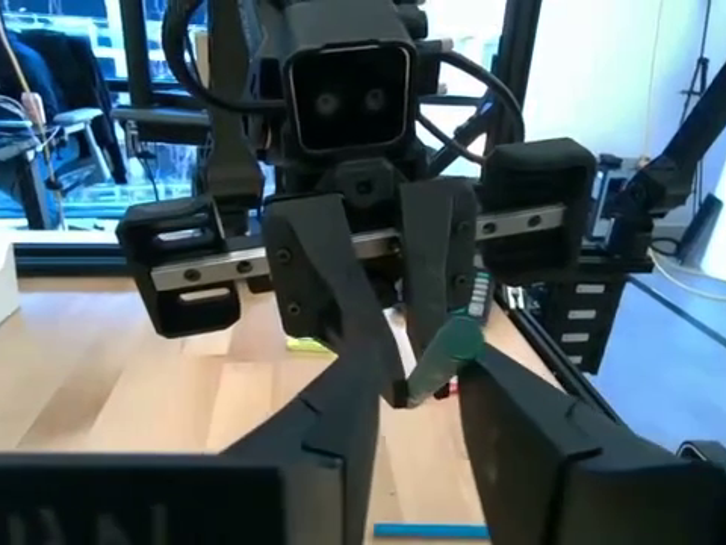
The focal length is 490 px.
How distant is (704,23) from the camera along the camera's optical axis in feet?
10.011

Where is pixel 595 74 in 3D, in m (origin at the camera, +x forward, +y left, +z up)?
(3.146, -1.518, 1.289)

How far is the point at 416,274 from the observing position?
16.2cm

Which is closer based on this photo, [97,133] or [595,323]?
[595,323]

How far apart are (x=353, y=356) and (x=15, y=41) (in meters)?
2.780

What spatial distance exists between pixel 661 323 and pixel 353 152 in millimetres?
2691

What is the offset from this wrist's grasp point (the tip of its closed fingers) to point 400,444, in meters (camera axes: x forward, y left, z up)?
(0.288, -0.017, -0.120)

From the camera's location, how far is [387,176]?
0.198 meters

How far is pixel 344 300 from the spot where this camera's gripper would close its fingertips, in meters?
0.052

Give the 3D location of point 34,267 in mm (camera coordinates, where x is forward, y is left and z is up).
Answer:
(646, 428, 7)

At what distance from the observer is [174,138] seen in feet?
3.472

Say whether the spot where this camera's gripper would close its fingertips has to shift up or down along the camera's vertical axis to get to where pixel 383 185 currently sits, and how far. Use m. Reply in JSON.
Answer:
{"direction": "up", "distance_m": 0.055}

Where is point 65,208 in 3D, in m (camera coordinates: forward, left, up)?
(2.230, 1.334, 0.288)

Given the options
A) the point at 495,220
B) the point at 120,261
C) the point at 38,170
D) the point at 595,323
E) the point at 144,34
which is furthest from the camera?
the point at 38,170

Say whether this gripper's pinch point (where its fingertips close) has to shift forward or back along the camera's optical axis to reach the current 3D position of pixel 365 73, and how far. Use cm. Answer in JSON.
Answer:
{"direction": "forward", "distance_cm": 7.2}

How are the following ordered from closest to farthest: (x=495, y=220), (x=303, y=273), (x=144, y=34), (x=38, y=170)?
(x=303, y=273)
(x=495, y=220)
(x=144, y=34)
(x=38, y=170)

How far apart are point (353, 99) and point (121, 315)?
1.575 ft

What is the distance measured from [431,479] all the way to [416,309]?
257 mm

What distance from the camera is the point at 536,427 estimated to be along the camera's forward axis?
6.4cm

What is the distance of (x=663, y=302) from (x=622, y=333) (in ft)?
1.870

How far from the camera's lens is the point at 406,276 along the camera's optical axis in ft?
0.543

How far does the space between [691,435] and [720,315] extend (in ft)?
3.951

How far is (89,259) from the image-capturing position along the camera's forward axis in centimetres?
66.5

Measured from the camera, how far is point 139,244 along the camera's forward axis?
7.17 inches

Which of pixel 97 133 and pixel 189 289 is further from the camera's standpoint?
pixel 97 133

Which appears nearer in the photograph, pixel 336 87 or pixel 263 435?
pixel 263 435

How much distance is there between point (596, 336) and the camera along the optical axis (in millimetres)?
773
